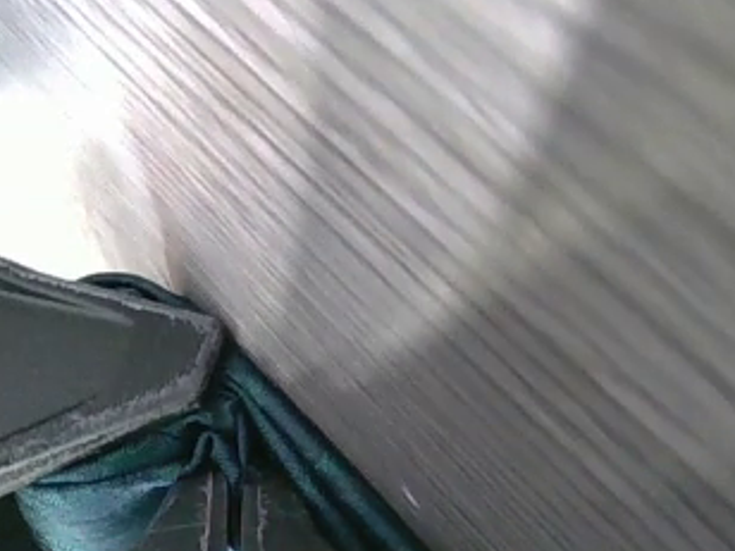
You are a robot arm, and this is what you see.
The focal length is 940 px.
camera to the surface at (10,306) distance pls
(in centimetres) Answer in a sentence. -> The surface at (10,306) sits about 13.5 cm away.
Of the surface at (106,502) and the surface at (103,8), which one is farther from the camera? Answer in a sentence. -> The surface at (106,502) is the more distant one.
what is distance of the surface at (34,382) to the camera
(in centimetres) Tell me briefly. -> Somewhere near 12.6 cm.
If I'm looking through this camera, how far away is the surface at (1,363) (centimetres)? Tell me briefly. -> 12.8 cm.
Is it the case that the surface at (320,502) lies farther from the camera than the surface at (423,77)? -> Yes.
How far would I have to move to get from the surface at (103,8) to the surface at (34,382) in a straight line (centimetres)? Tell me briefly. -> About 5.3 cm.
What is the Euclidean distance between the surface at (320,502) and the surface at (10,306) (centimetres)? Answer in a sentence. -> I get 5.4 cm.
